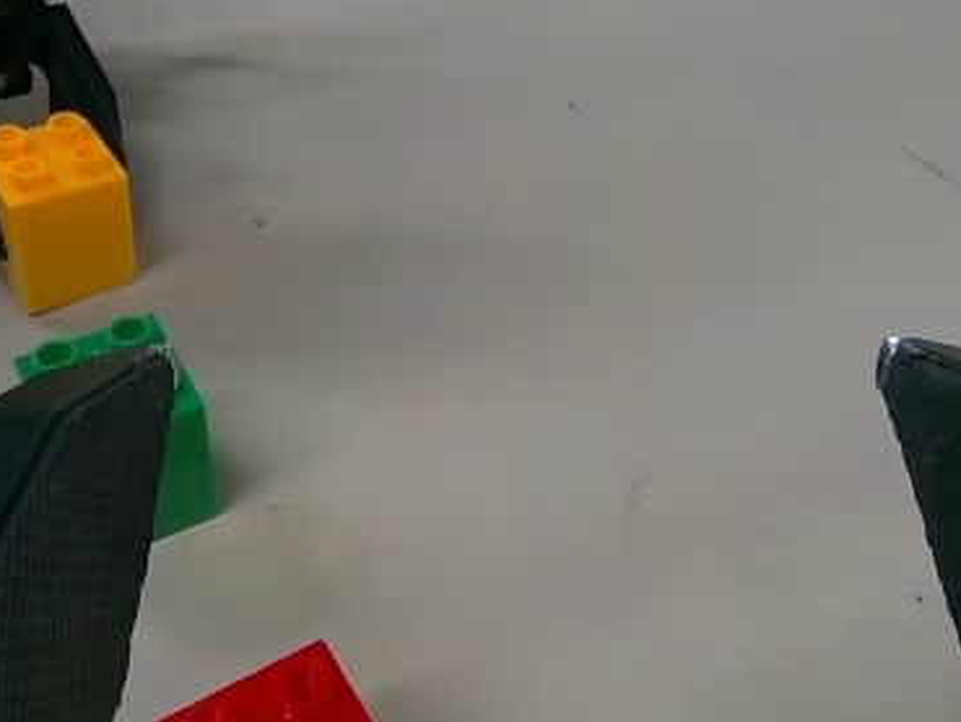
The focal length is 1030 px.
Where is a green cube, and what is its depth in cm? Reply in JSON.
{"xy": [188, 499], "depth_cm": 21.4}
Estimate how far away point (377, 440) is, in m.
0.240
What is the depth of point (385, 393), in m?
0.252
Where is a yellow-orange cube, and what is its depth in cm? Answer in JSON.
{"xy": [61, 193], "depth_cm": 25.1}
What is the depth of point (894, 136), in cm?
36.1
